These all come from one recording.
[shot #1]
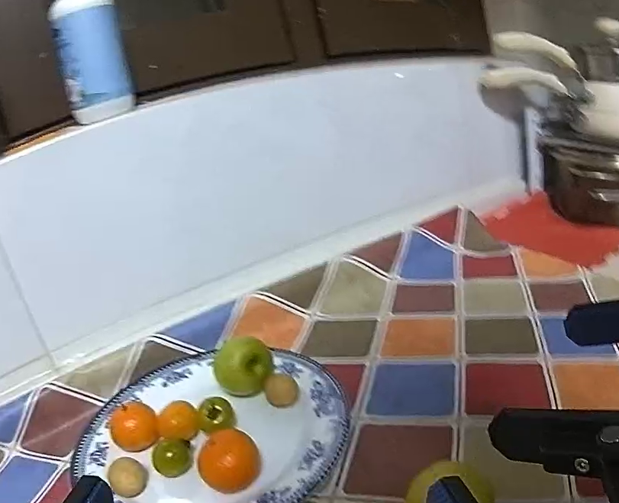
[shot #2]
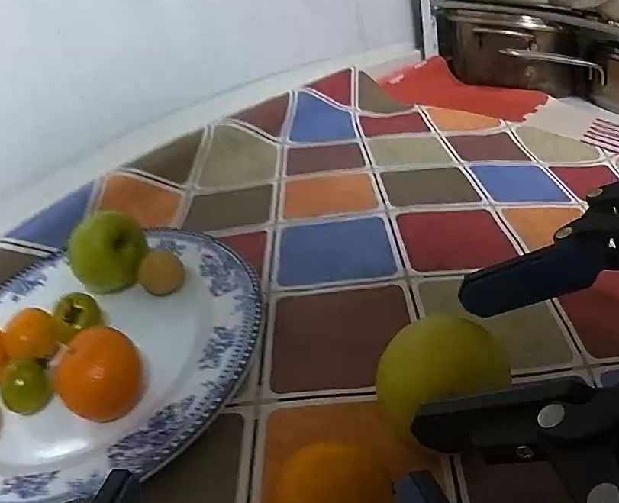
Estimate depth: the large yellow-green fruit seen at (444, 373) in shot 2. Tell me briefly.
Looks like 140 mm.
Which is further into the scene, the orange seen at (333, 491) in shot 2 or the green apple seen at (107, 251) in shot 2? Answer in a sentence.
The green apple is the more distant one.
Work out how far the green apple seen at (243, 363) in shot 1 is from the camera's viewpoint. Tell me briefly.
Around 357 mm.
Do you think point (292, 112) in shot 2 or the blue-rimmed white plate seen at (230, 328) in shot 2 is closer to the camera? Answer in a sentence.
The blue-rimmed white plate seen at (230, 328) in shot 2 sits closer.
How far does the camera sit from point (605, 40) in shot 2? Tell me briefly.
Close to 521 mm.
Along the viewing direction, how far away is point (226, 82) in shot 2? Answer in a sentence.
Its depth is about 440 mm.
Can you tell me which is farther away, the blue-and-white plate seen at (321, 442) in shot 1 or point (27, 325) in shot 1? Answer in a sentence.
Point (27, 325) in shot 1 sits farther back.
